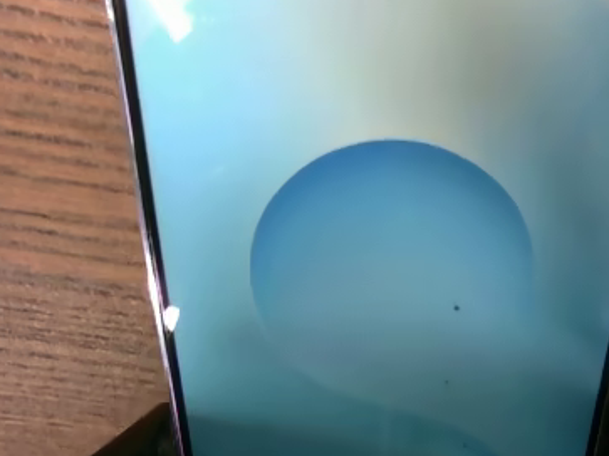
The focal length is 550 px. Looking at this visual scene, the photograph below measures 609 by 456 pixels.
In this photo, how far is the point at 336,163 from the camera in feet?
0.234

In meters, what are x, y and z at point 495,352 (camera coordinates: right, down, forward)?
(0.028, 0.019, 0.077)

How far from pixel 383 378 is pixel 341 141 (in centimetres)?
3.6

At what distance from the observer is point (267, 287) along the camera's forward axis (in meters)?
0.078

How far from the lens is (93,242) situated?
0.091 meters

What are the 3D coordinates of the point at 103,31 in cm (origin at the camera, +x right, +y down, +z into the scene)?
(-2.7, -2.7, 8.0)

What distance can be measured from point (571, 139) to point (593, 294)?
2.3 centimetres

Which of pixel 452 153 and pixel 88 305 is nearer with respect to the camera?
pixel 452 153

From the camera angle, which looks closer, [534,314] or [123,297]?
[534,314]

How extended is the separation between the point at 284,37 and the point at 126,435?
0.196ft

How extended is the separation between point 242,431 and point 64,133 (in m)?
0.053

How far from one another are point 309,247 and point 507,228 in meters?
0.027

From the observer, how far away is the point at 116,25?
0.069 meters

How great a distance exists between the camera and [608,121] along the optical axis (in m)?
0.065

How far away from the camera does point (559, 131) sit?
0.217 feet

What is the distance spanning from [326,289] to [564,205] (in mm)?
35

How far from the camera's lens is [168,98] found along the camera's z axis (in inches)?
2.79

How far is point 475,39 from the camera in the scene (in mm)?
64

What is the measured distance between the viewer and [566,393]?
3.06 inches

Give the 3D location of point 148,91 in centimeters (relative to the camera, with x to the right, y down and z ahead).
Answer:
(-1.9, -1.7, 7.1)
